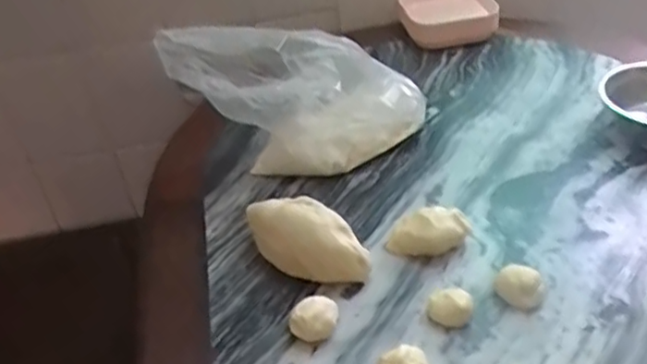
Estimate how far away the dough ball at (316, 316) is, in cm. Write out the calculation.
Edge pixels: (288, 318), (338, 318)
Real size: about 4.8 cm
Size in the image = 338 - 288 = 50 px
Focal length: about 650 px
Distance = focal length * real size / size in the image = 650 * 4.8 / 50 = 62.4 cm
